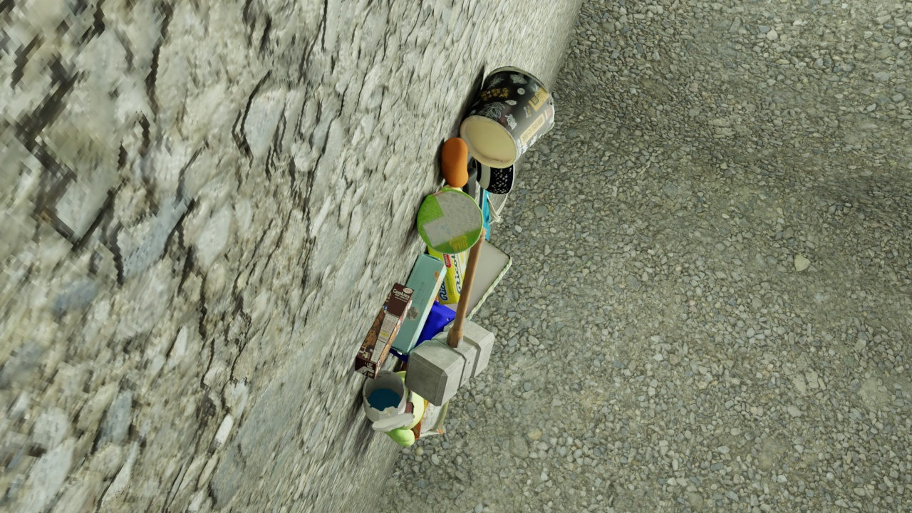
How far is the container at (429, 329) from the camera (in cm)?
124.1
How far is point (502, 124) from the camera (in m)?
1.00
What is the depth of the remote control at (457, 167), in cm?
116.5
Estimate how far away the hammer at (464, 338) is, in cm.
111.0
